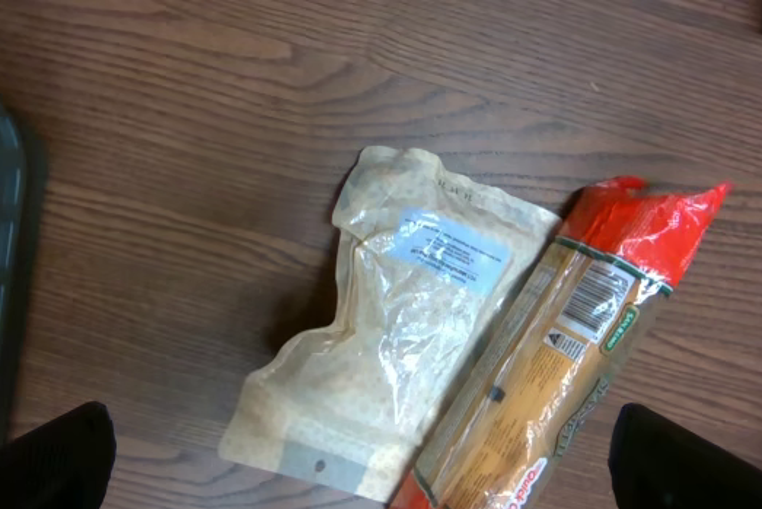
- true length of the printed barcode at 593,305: 4.2 cm.
